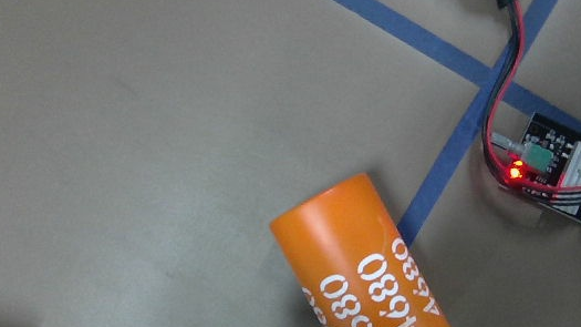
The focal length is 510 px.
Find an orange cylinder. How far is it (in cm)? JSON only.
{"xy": [365, 289], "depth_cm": 19.2}
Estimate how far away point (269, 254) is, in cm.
23.7
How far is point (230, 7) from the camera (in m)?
0.232
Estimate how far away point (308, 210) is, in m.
0.193
